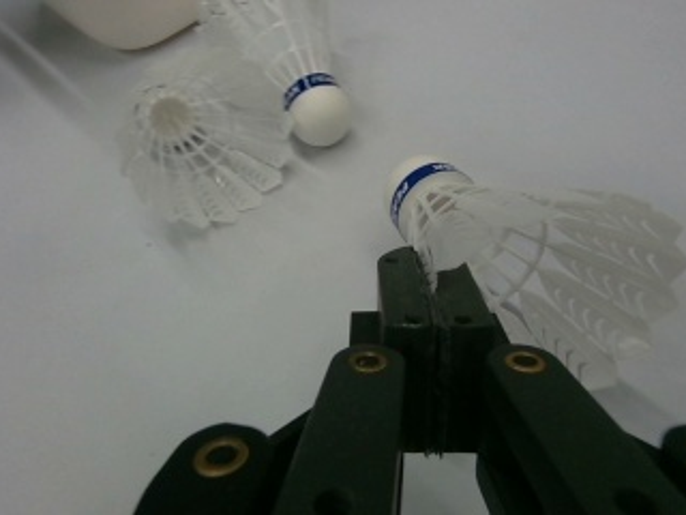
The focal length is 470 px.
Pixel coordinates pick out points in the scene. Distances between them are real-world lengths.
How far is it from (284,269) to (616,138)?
0.445 ft

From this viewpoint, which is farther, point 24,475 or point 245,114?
point 245,114

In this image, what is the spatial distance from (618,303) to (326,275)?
9.2cm

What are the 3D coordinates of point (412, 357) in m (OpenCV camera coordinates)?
(0.012, 0.017, 0.078)

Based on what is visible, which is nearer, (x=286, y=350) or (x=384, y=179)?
(x=286, y=350)

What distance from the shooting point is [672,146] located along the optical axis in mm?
163

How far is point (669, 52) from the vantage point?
192mm

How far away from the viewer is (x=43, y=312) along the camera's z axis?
0.182 metres

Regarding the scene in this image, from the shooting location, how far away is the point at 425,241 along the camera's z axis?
0.113 meters

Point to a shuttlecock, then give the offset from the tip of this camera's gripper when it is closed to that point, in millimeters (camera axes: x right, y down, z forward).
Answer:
(522, 258), offset (26, -6, -2)

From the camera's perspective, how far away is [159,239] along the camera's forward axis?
19.2 cm

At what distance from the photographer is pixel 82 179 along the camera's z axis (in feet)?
0.735

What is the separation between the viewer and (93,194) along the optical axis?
0.709 feet

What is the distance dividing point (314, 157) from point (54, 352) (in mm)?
121

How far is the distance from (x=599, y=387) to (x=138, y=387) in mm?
136

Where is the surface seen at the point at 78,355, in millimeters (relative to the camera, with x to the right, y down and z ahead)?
(-92, 34, 168)

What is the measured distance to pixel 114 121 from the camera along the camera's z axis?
0.807 ft
